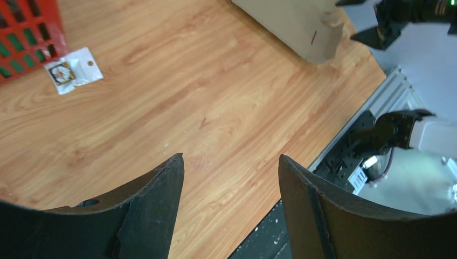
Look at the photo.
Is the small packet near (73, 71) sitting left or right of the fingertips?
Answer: left
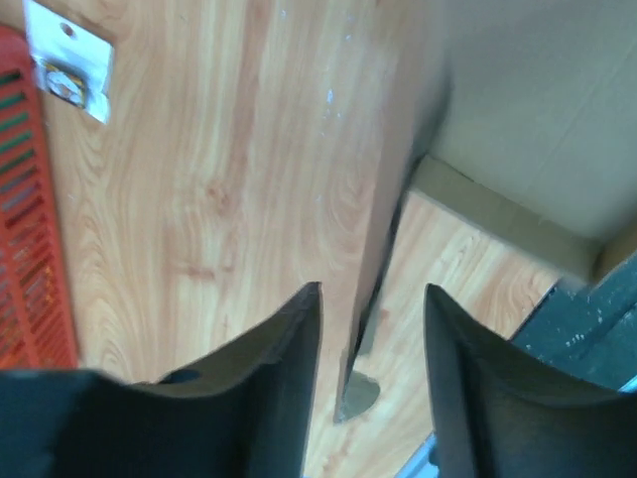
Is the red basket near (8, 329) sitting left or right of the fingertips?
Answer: left
